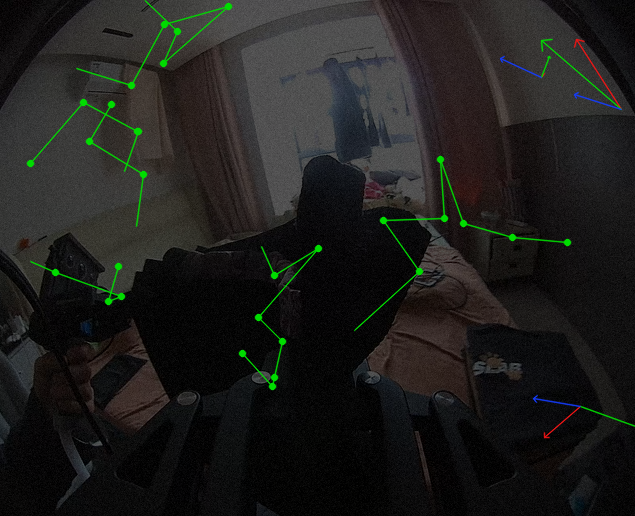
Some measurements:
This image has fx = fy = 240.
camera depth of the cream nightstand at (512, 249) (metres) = 1.3
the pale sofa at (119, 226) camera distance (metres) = 1.2
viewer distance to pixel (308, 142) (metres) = 2.3
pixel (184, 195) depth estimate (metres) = 1.8
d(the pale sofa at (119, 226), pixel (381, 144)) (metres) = 2.2
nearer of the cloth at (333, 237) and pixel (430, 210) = cloth at (333, 237)
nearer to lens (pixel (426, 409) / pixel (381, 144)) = pixel (426, 409)
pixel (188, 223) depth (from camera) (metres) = 1.9
